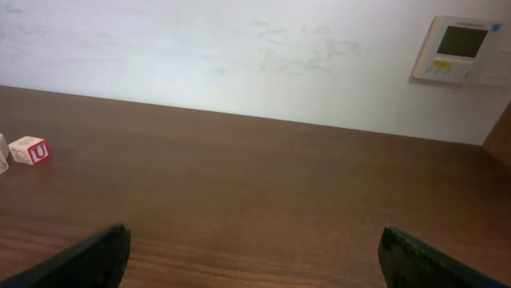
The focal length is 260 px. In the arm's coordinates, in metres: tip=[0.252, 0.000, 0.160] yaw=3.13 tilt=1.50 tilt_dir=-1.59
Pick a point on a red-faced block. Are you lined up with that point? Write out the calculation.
Red-faced block: pixel (30, 150)
Going straight down, the gripper lands: below the image
Gap right in the image ≈ -0.311 m
Gap up in the image ≈ 0.252 m
Image right, in the arm's axes = (cos(yaw), sin(yaw)) = (cos(3.13), sin(3.13)) = (-1.000, 0.012)
Image up, in the arm's axes = (-sin(yaw), cos(yaw)) = (-0.012, -1.000)
Move = gap right * image right + gap up * image up = -0.311 * (-1.000, 0.012) + 0.252 * (-0.012, -1.000) = (0.308, -0.256) m
New position = tip + move = (0.252, 0.000) + (0.308, -0.256) = (0.560, -0.256) m
Length of the move = sqrt(0.308^2 + (-0.256)^2) = 0.400 m
Lined up (within 0.02 m)? 0.400 >= 0.02, so no
